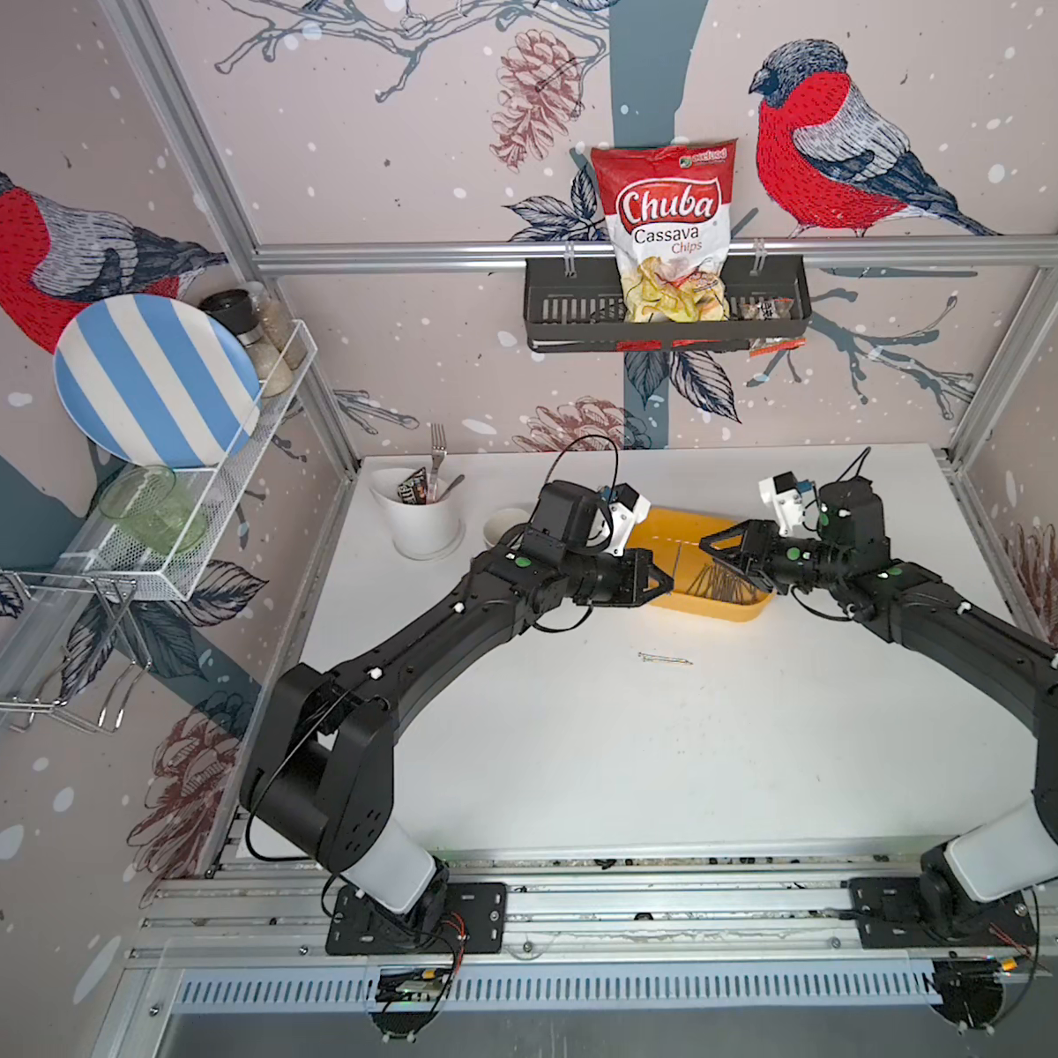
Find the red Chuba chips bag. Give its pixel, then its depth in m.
(675, 268), 0.869 m
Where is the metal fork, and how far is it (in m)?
(435, 433), 1.073 m
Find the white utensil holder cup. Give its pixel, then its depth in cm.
(421, 528), 102.1 cm
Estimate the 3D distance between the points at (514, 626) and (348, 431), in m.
0.809
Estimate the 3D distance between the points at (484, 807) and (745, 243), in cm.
86.4
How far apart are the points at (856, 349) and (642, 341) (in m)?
0.457
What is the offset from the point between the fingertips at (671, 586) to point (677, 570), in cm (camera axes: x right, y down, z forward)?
1.0, -1.9, 1.9
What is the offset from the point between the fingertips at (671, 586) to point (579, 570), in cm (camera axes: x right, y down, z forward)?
-11.0, -3.1, -11.3
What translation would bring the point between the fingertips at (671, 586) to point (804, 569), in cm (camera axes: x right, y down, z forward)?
14.9, -3.0, -7.6
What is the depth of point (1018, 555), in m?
1.113
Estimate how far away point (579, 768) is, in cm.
87.8
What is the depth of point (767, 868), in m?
0.810
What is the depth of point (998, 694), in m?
0.531
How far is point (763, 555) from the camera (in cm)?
74.7
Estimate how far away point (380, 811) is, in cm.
47.5
